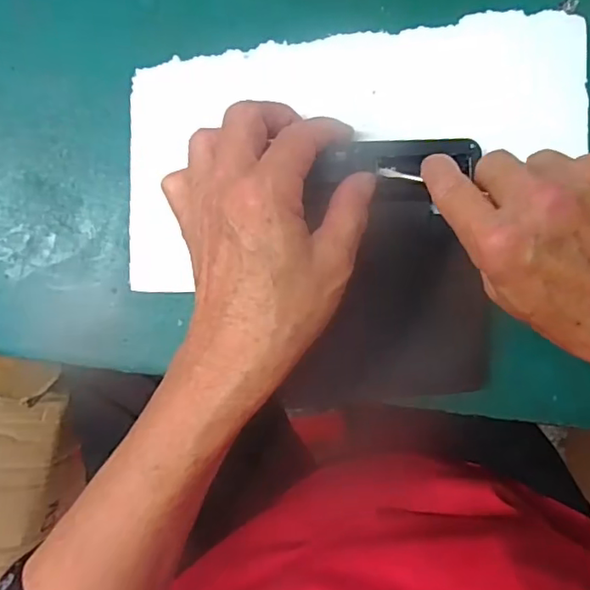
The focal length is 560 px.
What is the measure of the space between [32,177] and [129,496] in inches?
6.80

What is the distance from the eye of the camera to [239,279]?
0.767ft

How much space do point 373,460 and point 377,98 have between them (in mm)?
265

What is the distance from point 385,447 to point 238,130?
10.94 inches

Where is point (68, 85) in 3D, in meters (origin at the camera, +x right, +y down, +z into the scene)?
(-0.120, -0.114, 0.308)

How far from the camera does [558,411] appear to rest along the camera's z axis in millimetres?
313

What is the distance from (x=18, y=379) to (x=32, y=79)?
0.237 m

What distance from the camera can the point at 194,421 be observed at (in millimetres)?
240

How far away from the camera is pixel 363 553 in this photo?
1.010ft

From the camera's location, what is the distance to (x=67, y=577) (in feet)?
0.830

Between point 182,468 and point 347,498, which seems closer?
point 182,468

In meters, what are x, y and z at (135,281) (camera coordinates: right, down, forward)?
(-0.078, -0.009, 0.295)

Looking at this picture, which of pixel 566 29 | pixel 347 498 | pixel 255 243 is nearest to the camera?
pixel 255 243

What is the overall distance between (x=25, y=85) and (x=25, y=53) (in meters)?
0.017

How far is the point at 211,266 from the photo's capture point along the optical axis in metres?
0.243

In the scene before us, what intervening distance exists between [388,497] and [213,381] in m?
0.188

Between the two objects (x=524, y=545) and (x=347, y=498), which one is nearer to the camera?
(x=524, y=545)

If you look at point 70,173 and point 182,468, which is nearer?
point 182,468

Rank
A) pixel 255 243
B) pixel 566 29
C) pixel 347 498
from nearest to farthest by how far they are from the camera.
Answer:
pixel 255 243 → pixel 566 29 → pixel 347 498

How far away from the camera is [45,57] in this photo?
30.7cm

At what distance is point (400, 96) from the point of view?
290mm

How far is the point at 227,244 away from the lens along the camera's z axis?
0.775ft

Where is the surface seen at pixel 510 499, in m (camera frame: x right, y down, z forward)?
(0.144, 0.133, 0.370)
